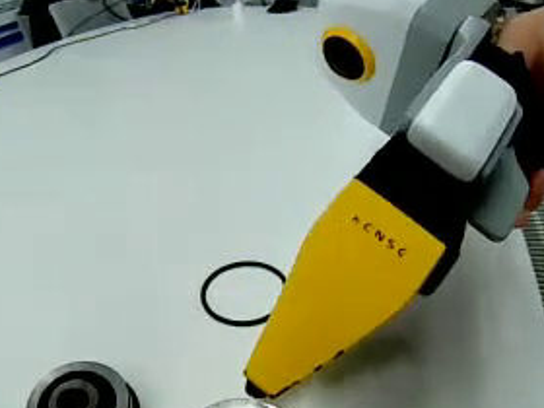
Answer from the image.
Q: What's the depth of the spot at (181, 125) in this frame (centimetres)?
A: 39.2 cm
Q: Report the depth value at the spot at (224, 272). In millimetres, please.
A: 212 mm
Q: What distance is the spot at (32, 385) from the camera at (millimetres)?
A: 145 mm
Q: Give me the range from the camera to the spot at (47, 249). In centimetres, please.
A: 22.8 cm
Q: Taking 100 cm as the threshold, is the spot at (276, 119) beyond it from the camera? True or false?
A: false
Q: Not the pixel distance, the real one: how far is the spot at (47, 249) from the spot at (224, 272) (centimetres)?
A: 11.7 cm
